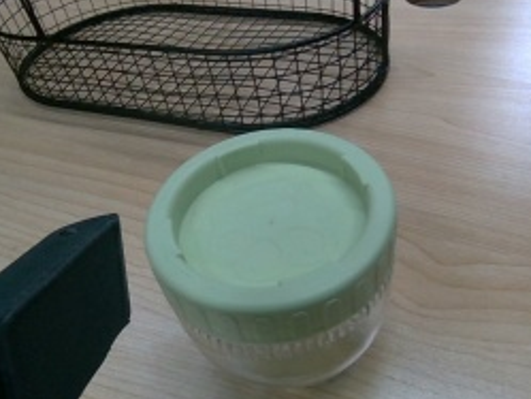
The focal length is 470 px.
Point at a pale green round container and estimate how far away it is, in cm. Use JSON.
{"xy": [271, 225], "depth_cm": 15.2}
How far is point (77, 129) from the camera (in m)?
0.322
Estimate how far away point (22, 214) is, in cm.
26.6
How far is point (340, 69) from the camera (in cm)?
33.1
